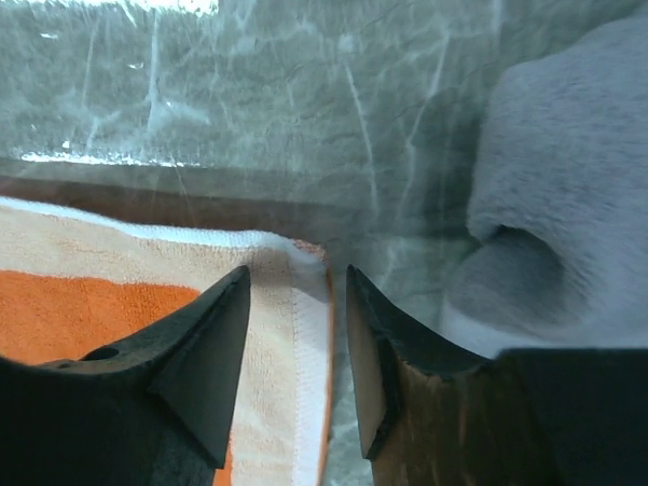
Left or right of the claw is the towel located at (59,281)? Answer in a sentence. Pretty sure it's left.
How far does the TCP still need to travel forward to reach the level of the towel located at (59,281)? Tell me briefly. 19 mm or so.
